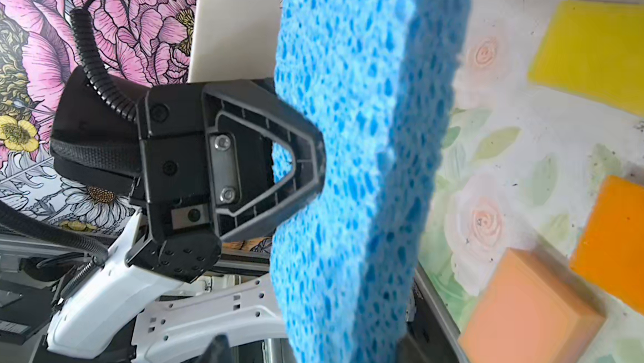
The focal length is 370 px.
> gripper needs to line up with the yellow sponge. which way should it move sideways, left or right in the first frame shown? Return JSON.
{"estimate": "right"}
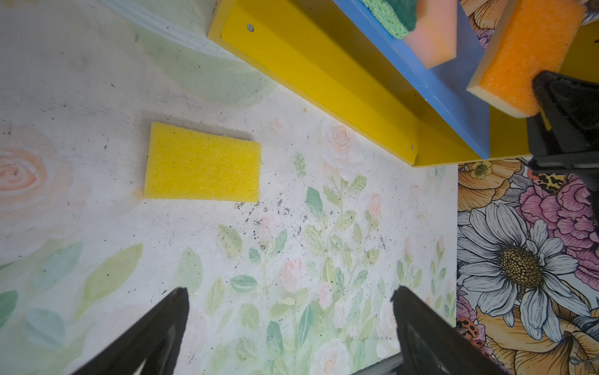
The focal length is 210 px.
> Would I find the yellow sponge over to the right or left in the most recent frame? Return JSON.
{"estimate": "left"}
